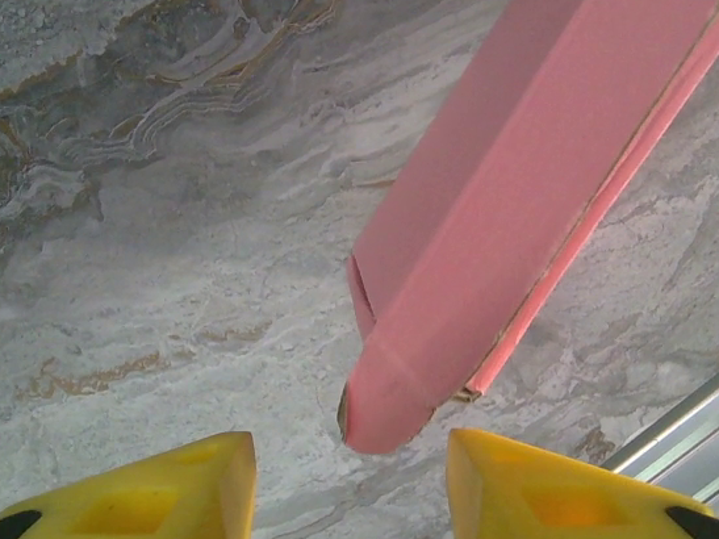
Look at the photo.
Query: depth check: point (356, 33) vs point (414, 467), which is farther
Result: Point (414, 467).
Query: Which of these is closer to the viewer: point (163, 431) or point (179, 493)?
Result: Point (179, 493).
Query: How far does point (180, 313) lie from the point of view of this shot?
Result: Approx. 9.3 inches.
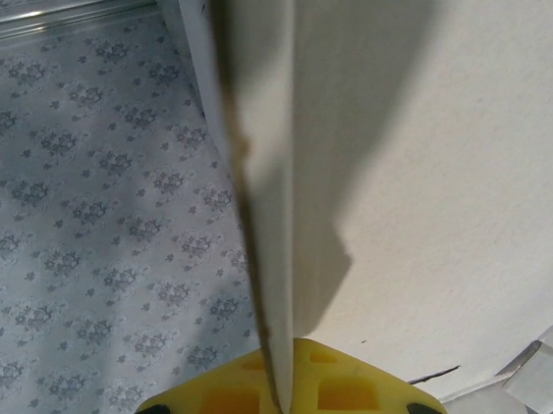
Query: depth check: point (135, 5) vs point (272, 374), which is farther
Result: Point (135, 5).
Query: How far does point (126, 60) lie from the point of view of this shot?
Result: Approx. 25.3 inches.
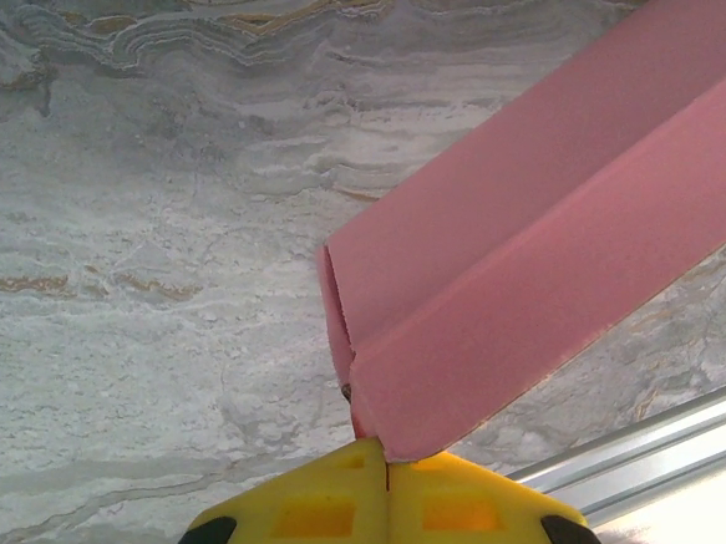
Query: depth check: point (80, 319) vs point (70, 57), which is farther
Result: Point (80, 319).
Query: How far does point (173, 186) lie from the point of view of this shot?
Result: Approx. 8.1 inches.
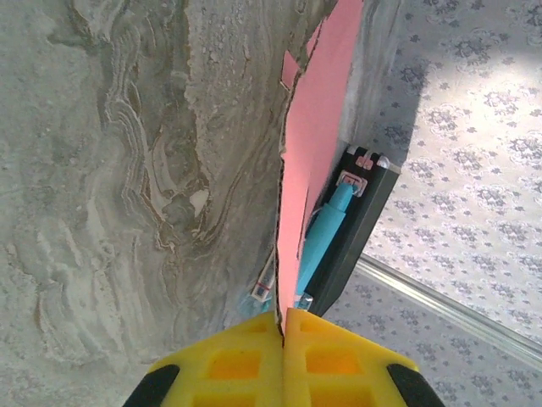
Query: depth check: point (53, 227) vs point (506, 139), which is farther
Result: Point (506, 139).
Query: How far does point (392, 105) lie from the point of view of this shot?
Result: Approx. 23.2 inches.
